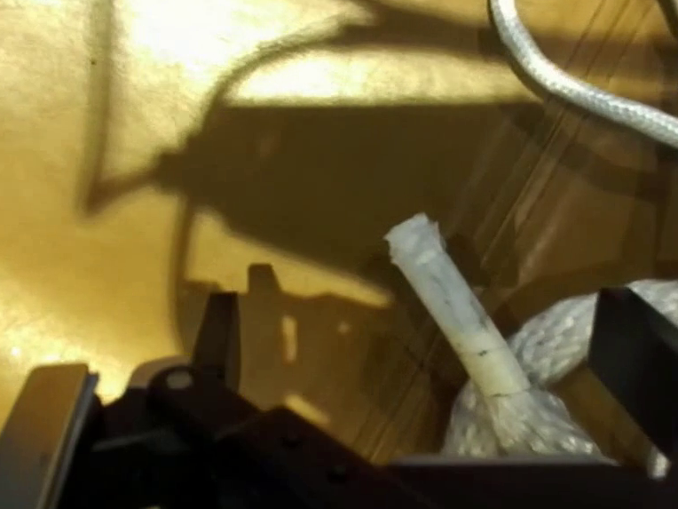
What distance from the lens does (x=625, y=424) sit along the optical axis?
7.82 inches

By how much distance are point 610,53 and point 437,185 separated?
2.37 inches

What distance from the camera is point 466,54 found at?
7.54 inches

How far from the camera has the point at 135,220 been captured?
0.665 feet

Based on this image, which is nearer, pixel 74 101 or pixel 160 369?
pixel 160 369

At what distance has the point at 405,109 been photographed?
0.194 metres

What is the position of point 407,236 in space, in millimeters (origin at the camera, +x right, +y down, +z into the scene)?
(20, -5, 189)

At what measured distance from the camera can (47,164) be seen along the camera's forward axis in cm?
20.3

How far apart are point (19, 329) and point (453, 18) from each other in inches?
6.53

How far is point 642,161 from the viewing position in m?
0.191

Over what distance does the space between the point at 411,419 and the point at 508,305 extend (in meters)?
0.046

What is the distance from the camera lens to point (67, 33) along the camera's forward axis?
19.9 cm

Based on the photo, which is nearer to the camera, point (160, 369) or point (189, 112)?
point (160, 369)

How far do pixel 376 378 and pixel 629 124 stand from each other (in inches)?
4.05

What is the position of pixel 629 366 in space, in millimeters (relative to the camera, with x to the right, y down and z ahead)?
(62, 24, 145)

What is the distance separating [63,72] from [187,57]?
4.0 centimetres

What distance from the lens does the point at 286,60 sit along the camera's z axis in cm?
19.5

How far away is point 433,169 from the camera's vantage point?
195mm

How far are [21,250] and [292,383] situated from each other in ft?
0.320

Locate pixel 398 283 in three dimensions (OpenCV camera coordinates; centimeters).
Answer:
(1.8, 0.9, 19.9)

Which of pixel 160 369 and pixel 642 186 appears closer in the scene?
pixel 160 369
